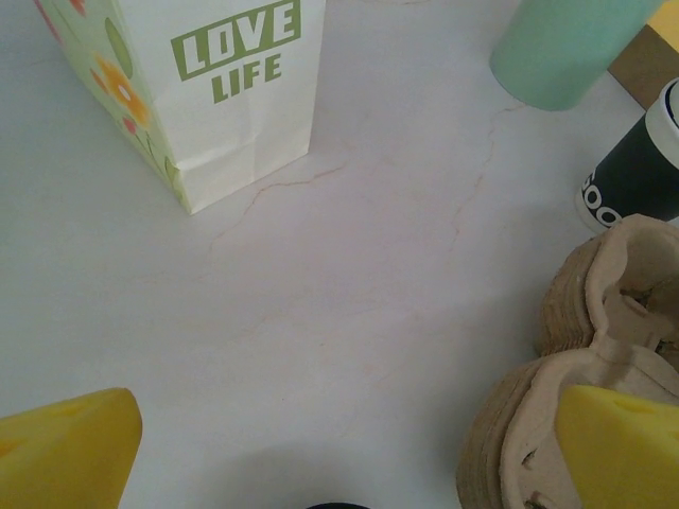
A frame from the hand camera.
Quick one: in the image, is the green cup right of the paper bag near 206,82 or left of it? Right.
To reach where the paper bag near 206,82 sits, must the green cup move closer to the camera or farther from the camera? Closer.
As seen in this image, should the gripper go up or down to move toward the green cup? Up.
